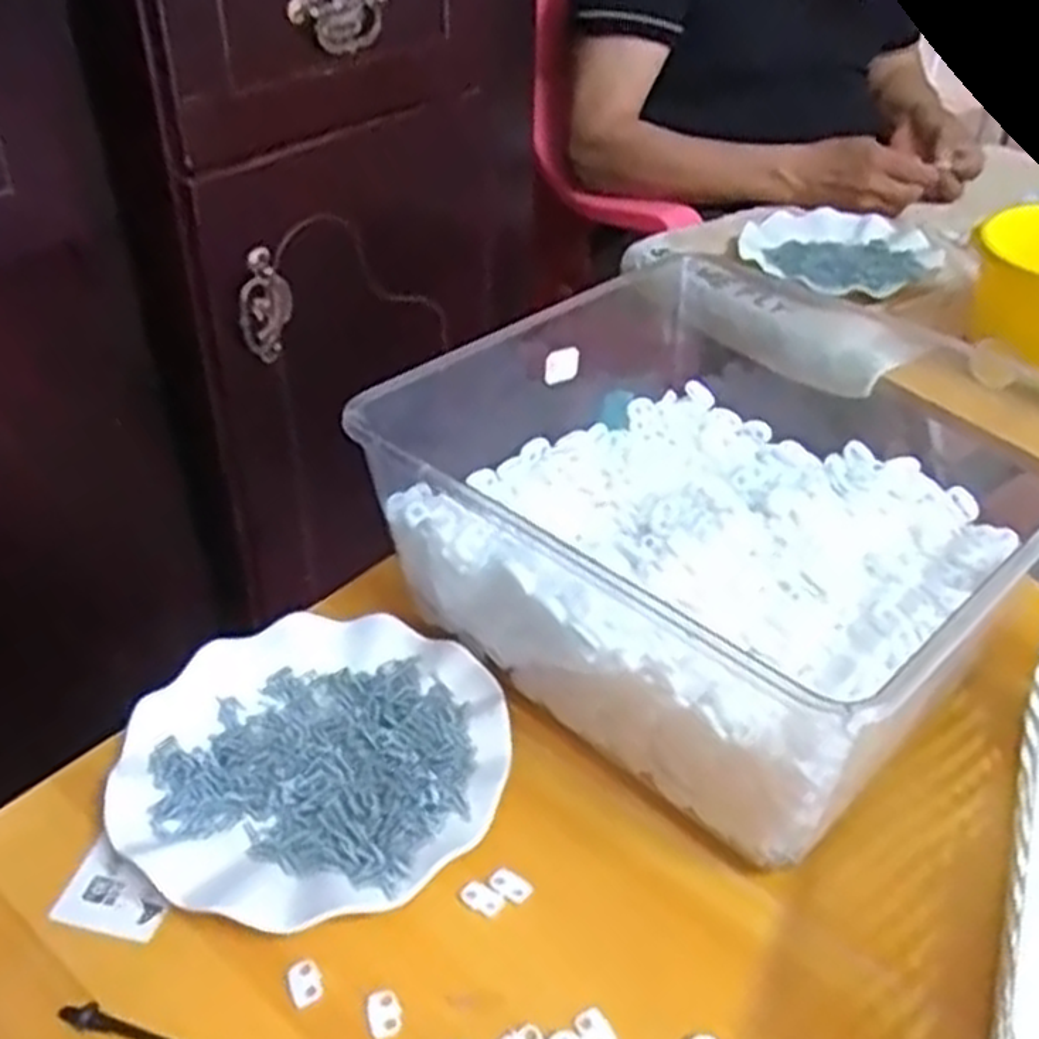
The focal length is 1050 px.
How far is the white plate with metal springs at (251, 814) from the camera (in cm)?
51.2
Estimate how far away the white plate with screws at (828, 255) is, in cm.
100.6
